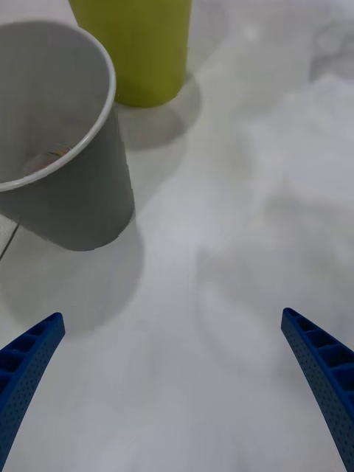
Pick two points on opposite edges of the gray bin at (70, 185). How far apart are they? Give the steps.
Physical span ~ 26.9 cm
Edges: (67, 25), (67, 248)
Apparent span = 248 - 25 = 223 px
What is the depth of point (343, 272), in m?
0.412
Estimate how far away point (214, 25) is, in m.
0.608
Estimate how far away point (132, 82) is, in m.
0.486
